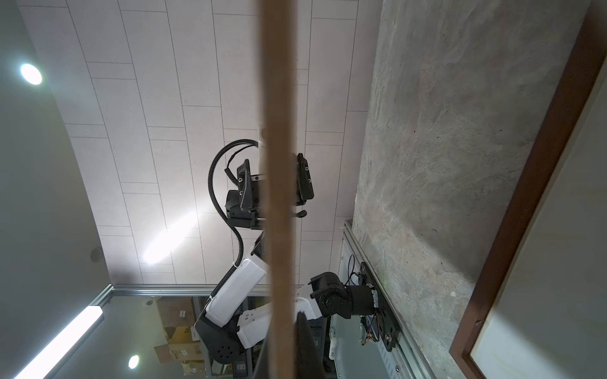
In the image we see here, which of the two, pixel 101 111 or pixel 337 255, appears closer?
pixel 101 111

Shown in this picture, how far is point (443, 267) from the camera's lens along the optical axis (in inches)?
12.05

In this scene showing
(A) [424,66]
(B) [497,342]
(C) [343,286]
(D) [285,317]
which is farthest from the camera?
(C) [343,286]

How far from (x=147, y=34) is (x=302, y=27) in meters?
0.41

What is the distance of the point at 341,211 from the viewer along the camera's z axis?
31.46 inches

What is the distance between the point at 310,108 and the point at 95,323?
0.94m

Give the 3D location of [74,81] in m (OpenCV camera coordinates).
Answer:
(-0.595, -0.312, 0.576)

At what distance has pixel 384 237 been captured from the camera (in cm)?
49.5

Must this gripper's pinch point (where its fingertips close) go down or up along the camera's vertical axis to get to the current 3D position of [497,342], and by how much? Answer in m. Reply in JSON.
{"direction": "down", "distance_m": 0.088}

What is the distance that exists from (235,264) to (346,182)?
18.49 inches

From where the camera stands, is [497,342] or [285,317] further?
[497,342]

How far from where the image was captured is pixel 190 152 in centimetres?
65.5

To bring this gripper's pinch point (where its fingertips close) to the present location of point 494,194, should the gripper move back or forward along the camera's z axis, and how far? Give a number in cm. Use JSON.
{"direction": "forward", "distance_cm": 13.8}

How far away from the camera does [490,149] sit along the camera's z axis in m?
0.24

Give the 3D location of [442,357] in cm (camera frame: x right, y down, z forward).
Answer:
(21.6, 20.9, 30.6)

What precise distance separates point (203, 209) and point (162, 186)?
0.462 ft

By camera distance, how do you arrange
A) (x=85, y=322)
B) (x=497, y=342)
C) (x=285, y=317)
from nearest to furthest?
1. (x=285, y=317)
2. (x=497, y=342)
3. (x=85, y=322)

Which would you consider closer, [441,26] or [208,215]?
[441,26]

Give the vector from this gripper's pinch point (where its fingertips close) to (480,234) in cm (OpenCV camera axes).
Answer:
(22.0, -1.7, 15.4)

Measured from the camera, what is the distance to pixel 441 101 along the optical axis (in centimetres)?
31.5

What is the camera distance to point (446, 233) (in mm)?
301

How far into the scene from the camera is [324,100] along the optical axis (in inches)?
26.38

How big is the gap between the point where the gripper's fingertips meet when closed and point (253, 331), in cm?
45.7

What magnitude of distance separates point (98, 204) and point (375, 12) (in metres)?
1.00

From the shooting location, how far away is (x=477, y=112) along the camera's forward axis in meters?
0.25

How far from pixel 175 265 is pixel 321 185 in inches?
23.58

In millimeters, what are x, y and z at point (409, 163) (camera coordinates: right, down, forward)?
(216, -70, 396)
